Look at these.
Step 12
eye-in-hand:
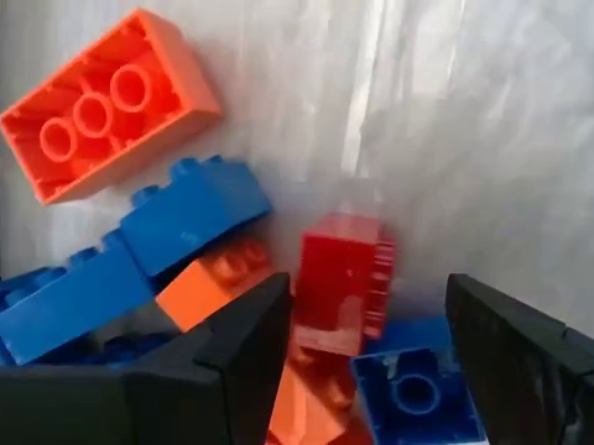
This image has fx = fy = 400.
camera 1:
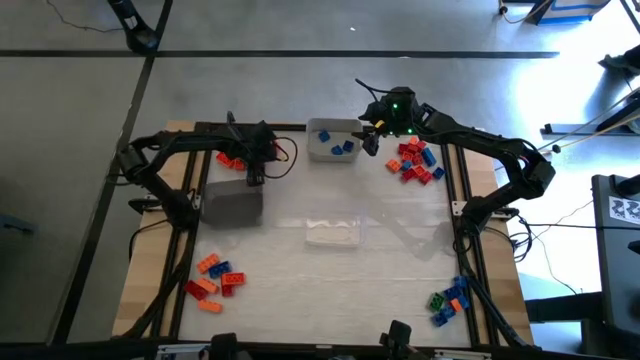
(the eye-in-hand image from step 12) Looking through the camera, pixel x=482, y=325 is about 8.3 centimetres away.
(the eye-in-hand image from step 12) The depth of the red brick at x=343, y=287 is 10.0 centimetres.
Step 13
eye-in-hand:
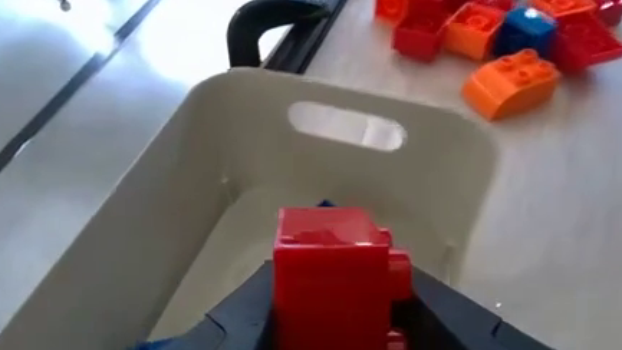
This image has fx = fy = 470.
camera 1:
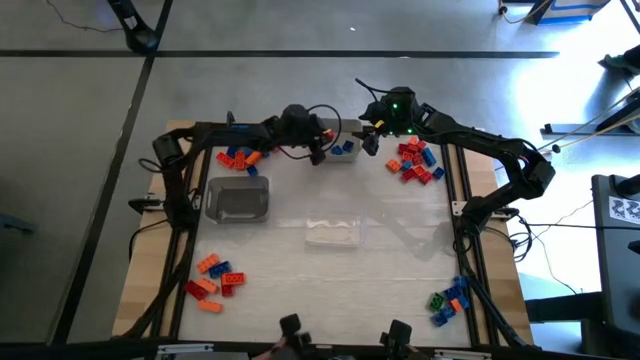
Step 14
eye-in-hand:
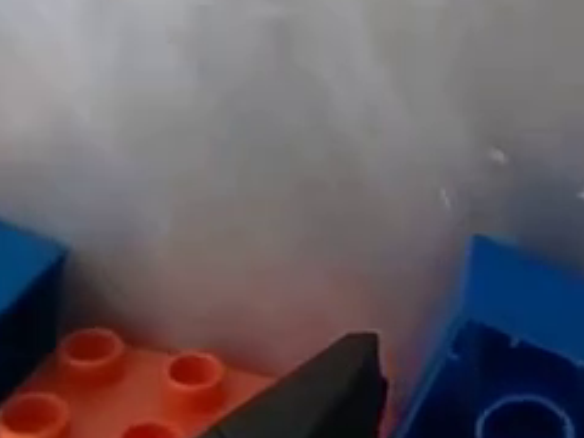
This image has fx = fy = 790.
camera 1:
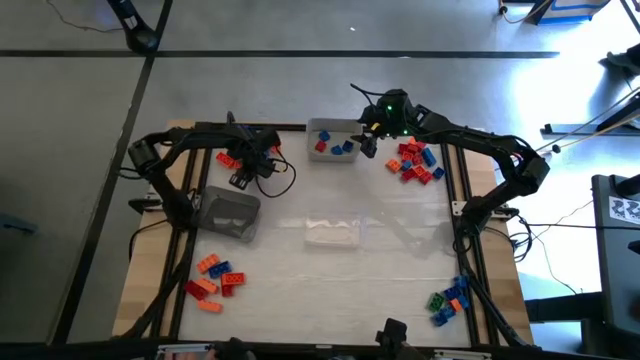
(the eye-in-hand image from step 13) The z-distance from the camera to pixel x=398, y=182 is 23.5 centimetres.
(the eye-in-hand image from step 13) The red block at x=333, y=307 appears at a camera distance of 8.0 centimetres.
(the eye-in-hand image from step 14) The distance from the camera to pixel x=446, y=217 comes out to 11.2 centimetres.
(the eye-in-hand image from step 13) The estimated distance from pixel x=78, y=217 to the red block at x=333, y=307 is 143.1 centimetres.
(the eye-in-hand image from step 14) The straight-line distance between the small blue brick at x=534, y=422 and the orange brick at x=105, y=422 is 5.7 centimetres.
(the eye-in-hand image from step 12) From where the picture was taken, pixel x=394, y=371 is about 10.8 centimetres away.
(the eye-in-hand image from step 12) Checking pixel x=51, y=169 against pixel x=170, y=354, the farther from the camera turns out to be pixel x=51, y=169.
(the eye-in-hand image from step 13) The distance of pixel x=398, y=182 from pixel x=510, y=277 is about 7.5 centimetres.
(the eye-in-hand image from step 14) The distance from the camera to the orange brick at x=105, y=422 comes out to 11.1 centimetres.
